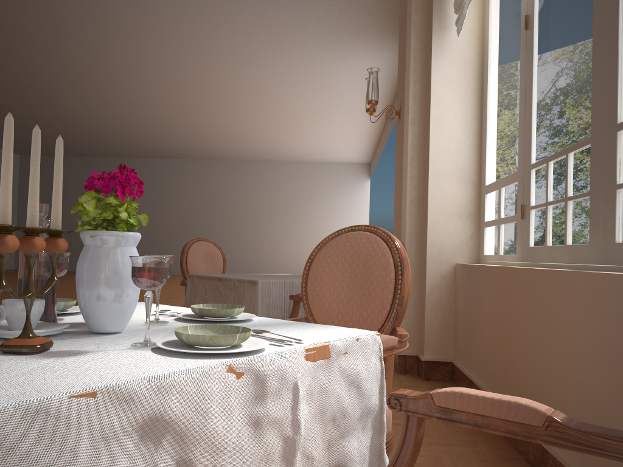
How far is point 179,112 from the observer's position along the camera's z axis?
1241 cm

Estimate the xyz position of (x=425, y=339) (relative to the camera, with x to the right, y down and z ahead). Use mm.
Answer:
(772, 674, 3650)

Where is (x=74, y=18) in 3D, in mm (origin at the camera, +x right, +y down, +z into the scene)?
(-3285, -3072, 7479)

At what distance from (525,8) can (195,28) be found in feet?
19.3

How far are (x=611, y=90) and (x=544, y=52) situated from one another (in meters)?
0.77

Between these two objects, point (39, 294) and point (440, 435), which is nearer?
point (39, 294)

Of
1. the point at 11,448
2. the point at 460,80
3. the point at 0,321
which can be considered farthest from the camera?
the point at 460,80

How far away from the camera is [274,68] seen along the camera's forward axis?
924 centimetres

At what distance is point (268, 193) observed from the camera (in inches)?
726

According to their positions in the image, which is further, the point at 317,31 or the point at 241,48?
the point at 241,48

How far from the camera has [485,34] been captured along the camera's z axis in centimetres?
366

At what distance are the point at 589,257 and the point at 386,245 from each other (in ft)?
2.98

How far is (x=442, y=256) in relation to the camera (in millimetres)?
3662

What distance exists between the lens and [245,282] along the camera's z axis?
10.0ft

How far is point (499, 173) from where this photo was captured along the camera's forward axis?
326 cm

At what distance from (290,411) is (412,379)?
119 inches

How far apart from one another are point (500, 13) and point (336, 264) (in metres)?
2.44

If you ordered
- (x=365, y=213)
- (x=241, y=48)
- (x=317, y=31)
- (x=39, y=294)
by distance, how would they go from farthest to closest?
(x=365, y=213) → (x=241, y=48) → (x=317, y=31) → (x=39, y=294)

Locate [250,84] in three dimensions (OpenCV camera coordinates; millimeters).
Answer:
(-1138, -2931, 10141)

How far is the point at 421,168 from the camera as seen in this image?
387 centimetres

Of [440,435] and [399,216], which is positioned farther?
[399,216]

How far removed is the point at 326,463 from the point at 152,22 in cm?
778

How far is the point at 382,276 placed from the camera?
1.63 meters
